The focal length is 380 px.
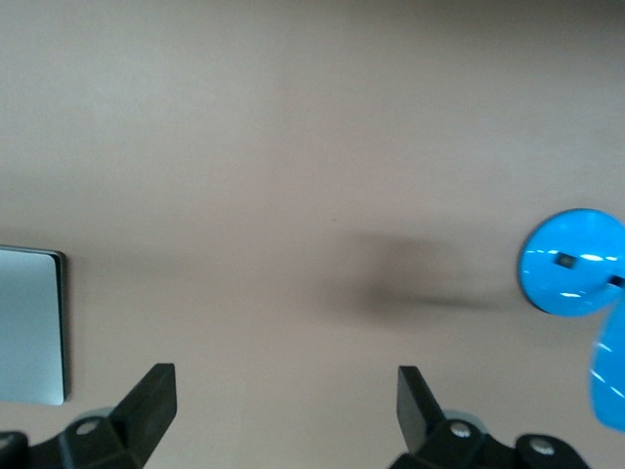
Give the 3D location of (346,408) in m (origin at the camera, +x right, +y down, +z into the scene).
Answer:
(0.043, 0.237, 0.516)

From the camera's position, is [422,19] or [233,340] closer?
[422,19]

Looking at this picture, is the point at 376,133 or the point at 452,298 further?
the point at 452,298

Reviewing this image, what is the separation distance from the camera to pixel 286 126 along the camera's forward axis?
0.431 m

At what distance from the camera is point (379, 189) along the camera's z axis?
0.450 m

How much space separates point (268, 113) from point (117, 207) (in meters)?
0.211

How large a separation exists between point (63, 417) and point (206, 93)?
47.3 centimetres

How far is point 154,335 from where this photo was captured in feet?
1.596

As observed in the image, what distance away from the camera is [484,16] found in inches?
16.11

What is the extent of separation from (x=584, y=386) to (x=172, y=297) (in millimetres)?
567

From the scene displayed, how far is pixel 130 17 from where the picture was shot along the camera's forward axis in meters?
0.403

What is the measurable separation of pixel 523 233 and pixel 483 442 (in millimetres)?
428

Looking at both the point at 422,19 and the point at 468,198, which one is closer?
the point at 422,19

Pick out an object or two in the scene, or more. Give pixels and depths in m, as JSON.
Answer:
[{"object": "laptop", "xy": [28, 325], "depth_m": 0.471}]

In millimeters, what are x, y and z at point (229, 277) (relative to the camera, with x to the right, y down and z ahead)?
(-106, 51, 470)

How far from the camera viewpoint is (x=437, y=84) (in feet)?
1.391

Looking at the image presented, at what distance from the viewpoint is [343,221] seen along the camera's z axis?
18.02 inches

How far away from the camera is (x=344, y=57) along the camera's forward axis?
416 mm
